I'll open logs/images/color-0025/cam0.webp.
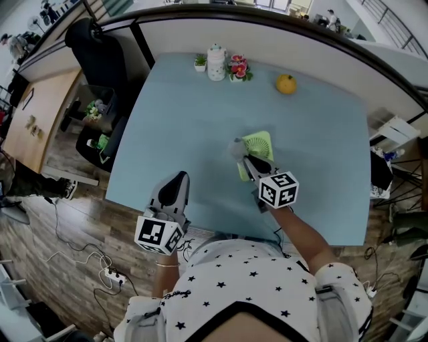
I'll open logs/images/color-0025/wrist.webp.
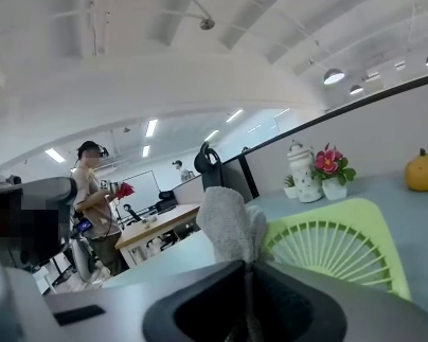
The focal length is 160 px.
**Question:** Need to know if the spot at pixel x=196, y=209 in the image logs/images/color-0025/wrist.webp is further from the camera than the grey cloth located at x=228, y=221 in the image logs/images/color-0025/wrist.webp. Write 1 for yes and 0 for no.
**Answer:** 1

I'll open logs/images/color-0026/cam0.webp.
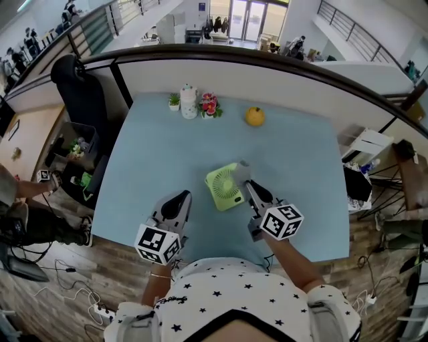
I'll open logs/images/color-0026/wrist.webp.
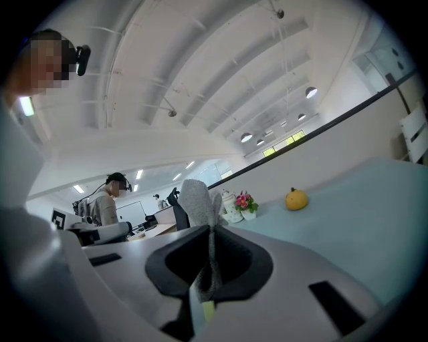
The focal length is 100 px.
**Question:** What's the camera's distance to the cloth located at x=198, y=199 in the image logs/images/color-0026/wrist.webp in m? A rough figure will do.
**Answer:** 0.1 m

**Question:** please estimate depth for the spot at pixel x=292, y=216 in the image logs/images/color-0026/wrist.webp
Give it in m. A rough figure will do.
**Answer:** 0.3 m

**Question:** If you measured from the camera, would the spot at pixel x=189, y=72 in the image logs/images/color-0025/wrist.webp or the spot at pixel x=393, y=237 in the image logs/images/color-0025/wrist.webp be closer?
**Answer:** the spot at pixel x=393, y=237 in the image logs/images/color-0025/wrist.webp

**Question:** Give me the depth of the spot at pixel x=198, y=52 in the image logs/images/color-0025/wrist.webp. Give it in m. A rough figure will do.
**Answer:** 2.9 m

